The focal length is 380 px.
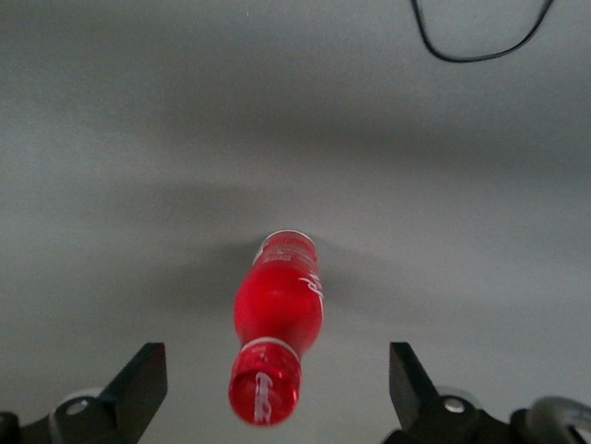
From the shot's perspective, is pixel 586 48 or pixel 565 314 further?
pixel 565 314

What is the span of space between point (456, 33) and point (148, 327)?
1.156 ft

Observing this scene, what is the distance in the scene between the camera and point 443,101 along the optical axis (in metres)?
0.298

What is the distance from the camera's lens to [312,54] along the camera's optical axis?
294mm

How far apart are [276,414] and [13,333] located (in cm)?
31.7

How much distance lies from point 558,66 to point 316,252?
0.786 feet

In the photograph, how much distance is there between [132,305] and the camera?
0.332m

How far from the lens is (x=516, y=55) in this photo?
0.292 meters

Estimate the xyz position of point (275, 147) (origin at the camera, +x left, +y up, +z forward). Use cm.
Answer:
(1.6, 6.0, 30.7)

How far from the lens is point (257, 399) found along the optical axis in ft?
0.463

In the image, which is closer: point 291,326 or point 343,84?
point 291,326

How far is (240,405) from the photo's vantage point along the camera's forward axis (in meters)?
0.143

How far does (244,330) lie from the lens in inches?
7.10

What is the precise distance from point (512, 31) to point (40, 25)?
36.7cm

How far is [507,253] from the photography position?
1.046 feet

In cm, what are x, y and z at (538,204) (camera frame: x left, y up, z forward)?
(-20.1, 1.4, 31.1)

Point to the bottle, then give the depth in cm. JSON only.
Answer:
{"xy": [278, 313], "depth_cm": 17.8}

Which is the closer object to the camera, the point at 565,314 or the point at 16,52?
the point at 16,52
